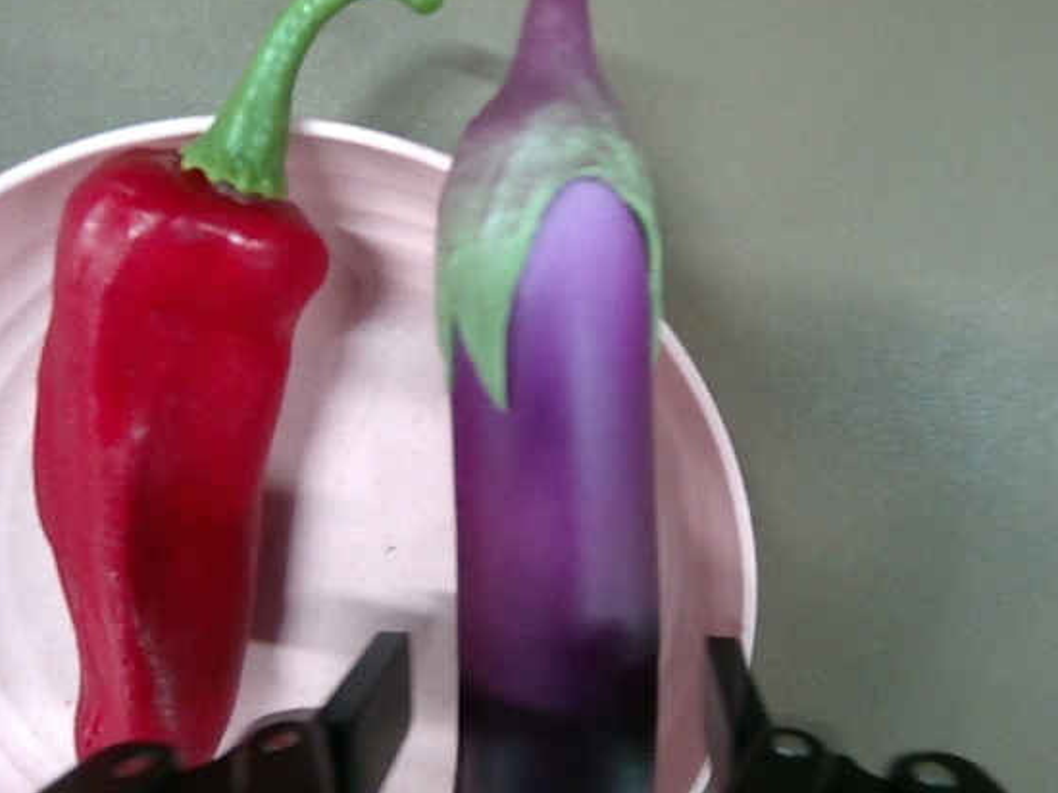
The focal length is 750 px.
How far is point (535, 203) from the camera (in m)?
0.104
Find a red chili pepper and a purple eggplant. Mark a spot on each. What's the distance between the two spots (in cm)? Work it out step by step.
Red chili pepper: at (164, 466), depth ≈ 13.3 cm
Purple eggplant: at (556, 524), depth ≈ 11.2 cm
Gap in the image plane ≈ 7.2 cm
Depth gap = 13.3 - 11.2 = 2.1 cm
Total distance = √(gap in the image plane² + depth gap²) = √(7.2² + 2.1²) = 7.5 cm
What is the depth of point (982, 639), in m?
0.195
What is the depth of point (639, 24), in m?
0.164
